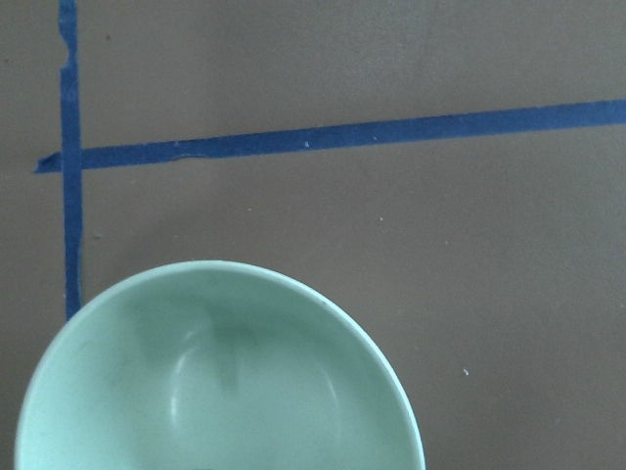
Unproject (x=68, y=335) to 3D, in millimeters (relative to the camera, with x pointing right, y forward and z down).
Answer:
(-82, 152, 34)

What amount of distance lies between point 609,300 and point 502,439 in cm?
7.1

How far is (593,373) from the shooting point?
0.182 m

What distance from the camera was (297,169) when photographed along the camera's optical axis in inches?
7.85

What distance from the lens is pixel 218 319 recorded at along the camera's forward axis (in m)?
0.185

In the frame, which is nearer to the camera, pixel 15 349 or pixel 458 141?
pixel 458 141

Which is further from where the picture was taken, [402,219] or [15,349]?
[15,349]

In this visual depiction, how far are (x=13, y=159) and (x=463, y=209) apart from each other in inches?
8.30

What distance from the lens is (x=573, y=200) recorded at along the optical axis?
0.606ft

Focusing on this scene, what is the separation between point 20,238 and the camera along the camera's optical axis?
0.215 meters

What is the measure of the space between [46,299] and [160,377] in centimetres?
7.4

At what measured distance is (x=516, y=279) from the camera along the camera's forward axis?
18.6 cm

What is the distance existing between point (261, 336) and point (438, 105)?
4.83 inches

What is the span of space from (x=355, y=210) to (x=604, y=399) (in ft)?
0.414

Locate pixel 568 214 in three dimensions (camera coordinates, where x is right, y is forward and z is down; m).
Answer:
(0.104, 0.185, -0.008)

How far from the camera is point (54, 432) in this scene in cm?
16.1

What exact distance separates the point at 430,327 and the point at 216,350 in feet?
0.296

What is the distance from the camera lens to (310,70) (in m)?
0.200

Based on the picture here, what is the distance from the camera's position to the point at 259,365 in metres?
0.189

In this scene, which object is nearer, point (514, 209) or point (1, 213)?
point (514, 209)

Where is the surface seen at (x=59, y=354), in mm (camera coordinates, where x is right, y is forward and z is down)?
(-87, 153, 41)
